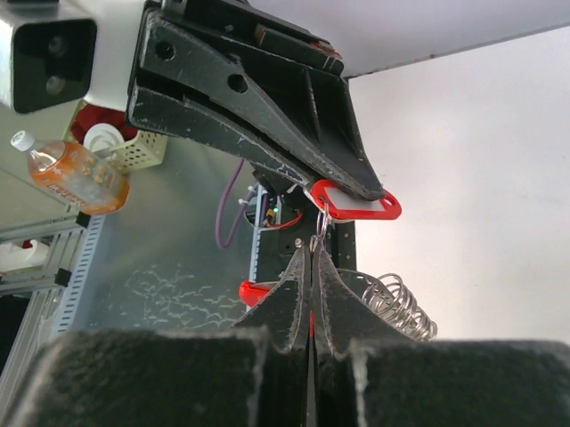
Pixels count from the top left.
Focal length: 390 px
[request] how wide would u say the orange bottle is
Roughly is fine.
[reply] 9 cm, roughly.
[request] In terms of depth, which comes first from the camera: the orange bottle or the red key tag at pixel [347, 208]?
[reply] That's the red key tag.
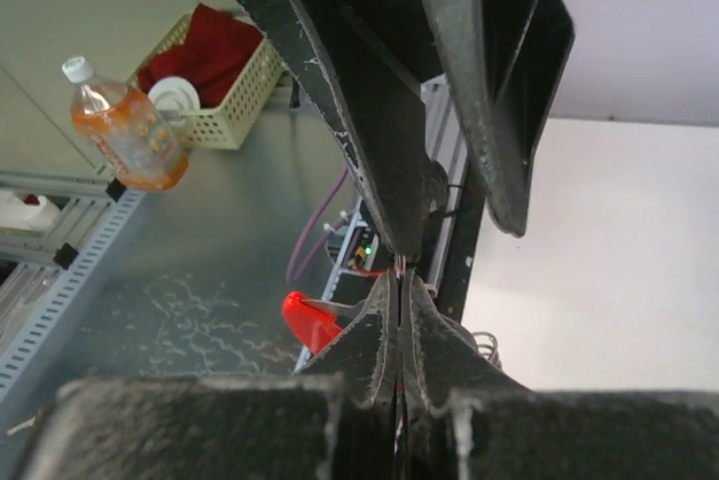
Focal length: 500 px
[request] In terms of depth, which comes first from the camera: the white basket or the orange bottle?
[reply] That's the orange bottle.
